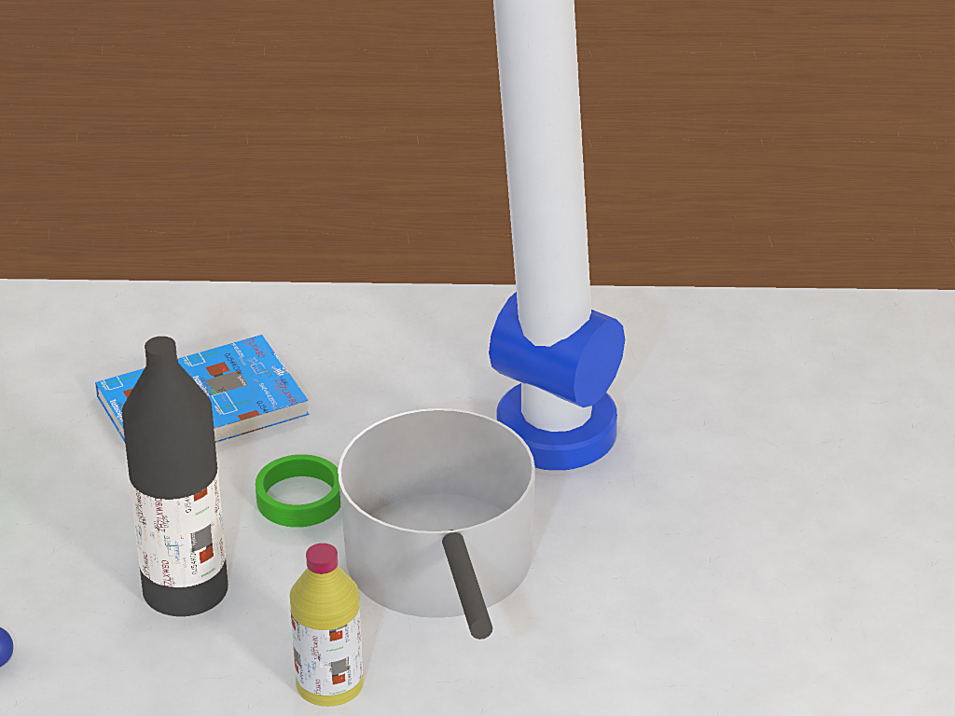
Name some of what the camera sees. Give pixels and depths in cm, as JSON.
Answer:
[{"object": "bottle", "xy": [326, 630], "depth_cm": 260.9}]

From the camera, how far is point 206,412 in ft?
8.722

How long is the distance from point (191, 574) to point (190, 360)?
405mm

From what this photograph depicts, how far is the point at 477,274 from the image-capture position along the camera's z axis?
4.540 m

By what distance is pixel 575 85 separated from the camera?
2.683 meters

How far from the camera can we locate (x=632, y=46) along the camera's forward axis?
16.811 ft

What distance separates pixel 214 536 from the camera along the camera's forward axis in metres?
2.739

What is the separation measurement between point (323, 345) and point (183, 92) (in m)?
1.965

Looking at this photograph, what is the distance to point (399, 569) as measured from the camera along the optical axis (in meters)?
2.737

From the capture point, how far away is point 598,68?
5.061m

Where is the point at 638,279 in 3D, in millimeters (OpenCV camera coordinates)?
(266, -130, 4523)

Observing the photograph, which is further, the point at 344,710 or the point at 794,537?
the point at 794,537

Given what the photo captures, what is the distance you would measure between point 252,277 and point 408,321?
1.401 m

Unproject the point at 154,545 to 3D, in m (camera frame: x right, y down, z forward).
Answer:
(-0.322, 0.187, 2.725)

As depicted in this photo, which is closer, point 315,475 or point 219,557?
point 219,557

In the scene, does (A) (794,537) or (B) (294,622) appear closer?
(B) (294,622)

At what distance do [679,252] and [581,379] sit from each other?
68.08 inches

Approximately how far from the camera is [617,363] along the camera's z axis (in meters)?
2.942
